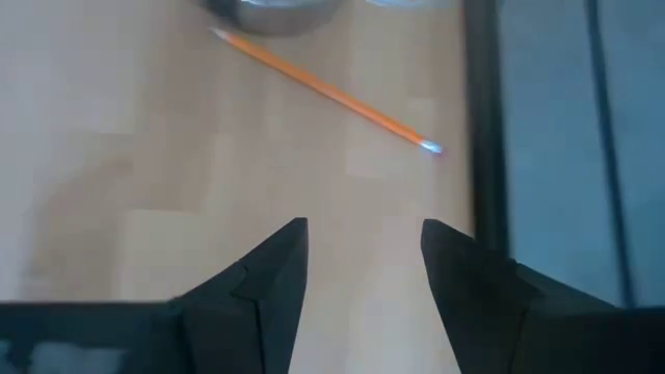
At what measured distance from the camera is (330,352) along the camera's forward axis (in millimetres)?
218

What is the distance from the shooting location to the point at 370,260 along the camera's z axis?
235 millimetres

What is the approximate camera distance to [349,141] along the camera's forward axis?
0.804 ft

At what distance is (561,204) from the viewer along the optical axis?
0.287 metres

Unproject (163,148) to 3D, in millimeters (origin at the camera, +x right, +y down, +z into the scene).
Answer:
(-108, -25, 213)

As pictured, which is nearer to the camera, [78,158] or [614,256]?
[78,158]

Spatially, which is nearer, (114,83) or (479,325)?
(479,325)

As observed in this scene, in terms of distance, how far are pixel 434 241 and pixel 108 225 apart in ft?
0.636

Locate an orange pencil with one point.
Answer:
(324, 89)

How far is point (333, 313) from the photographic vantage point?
0.223 m

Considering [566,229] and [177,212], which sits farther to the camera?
[566,229]

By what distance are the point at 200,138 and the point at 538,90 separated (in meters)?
0.293

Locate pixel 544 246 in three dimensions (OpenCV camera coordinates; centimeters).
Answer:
(17.5, 4.9, 27.4)

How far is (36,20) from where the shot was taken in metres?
0.207

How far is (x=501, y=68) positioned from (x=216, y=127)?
230 millimetres

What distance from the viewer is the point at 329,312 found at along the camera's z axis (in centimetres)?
22.2

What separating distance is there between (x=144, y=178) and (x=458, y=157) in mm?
225

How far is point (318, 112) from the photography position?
0.796ft
